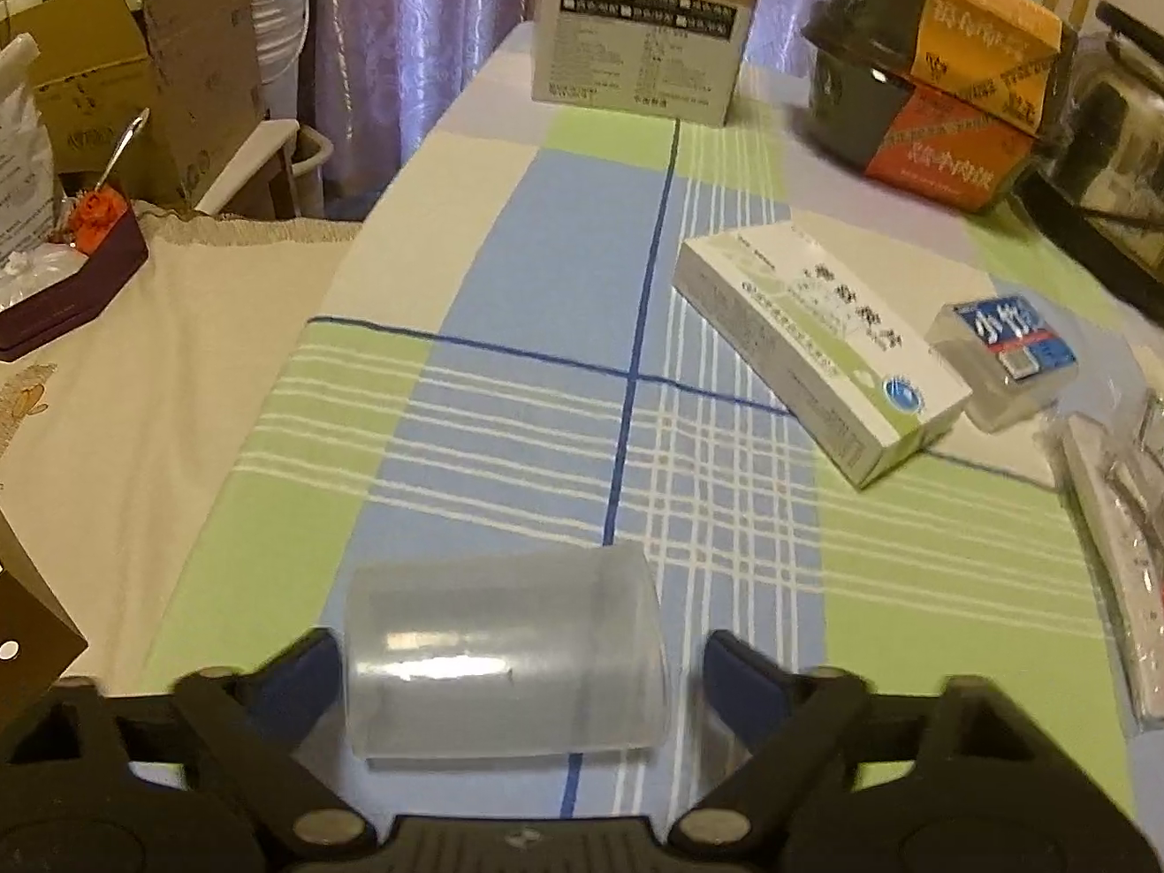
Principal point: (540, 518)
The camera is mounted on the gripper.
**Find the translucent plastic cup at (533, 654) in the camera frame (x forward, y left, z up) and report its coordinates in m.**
(0.135, -0.002, -0.037)

